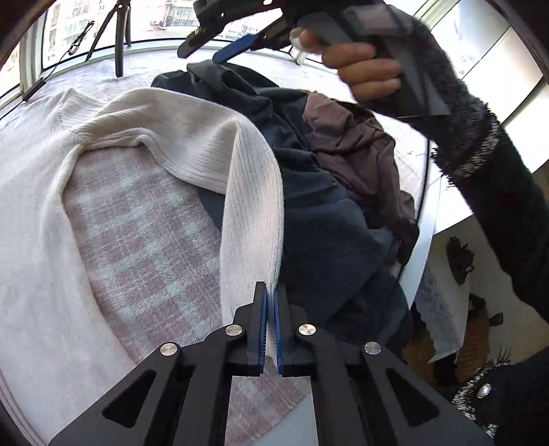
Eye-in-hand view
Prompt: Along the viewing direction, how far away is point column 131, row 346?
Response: 0.123 m

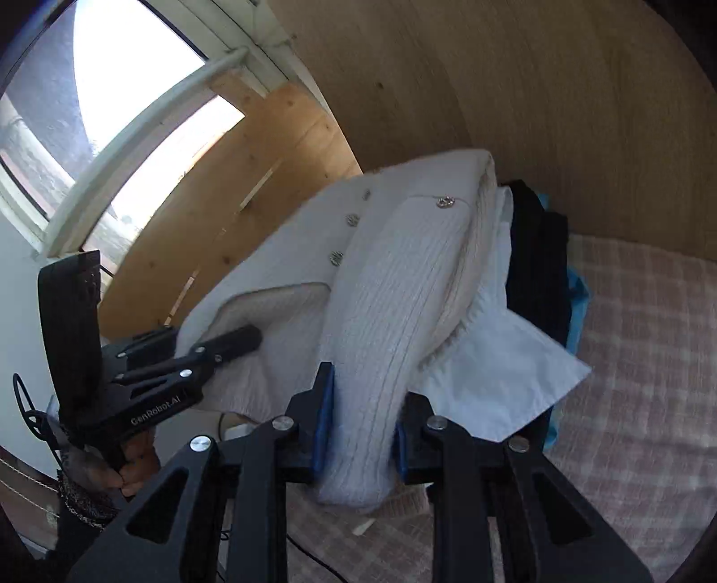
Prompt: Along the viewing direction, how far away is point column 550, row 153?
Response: 0.187 m

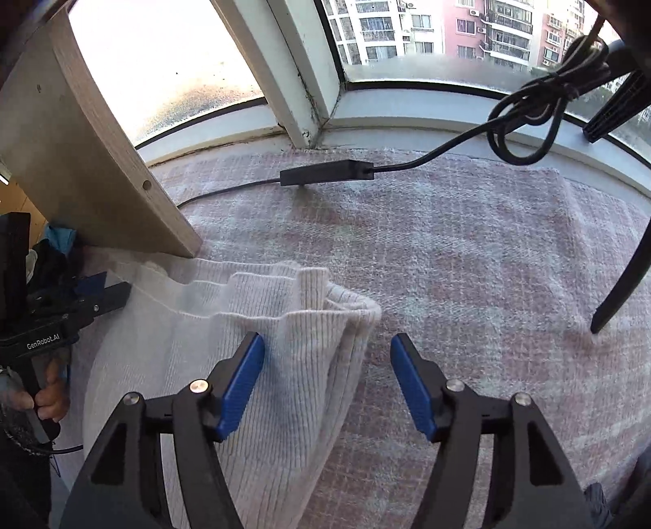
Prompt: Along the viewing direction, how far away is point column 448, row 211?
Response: 0.145 m

